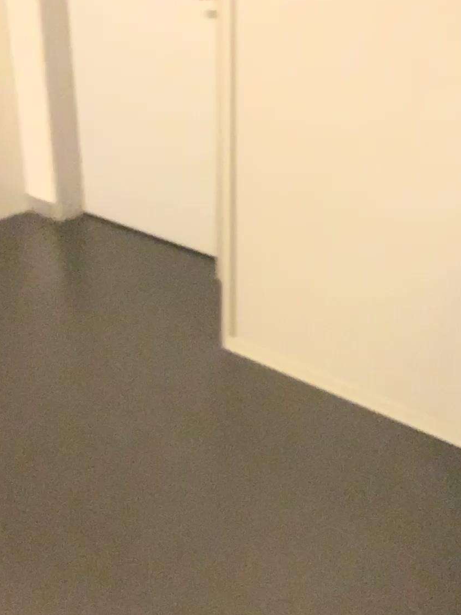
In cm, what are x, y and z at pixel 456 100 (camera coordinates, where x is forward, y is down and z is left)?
(211, -50, -54)

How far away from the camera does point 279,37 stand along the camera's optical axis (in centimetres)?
238

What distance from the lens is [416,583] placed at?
1.98 meters

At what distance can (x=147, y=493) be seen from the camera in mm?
2270

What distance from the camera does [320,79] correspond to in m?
2.34

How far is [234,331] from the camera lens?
289 cm

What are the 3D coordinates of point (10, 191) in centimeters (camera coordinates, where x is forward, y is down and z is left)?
(399, -51, 97)

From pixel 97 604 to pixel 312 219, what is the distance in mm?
1192

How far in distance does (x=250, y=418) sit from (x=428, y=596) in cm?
80

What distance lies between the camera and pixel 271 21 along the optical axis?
238cm

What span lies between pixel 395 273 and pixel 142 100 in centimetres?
159

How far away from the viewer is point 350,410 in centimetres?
262

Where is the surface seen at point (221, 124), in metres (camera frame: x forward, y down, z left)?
(2.59, -0.53, 0.03)

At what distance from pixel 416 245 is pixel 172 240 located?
1.57 m

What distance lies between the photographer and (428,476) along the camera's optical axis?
233 cm

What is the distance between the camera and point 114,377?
109 inches

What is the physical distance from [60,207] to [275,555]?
7.81 feet
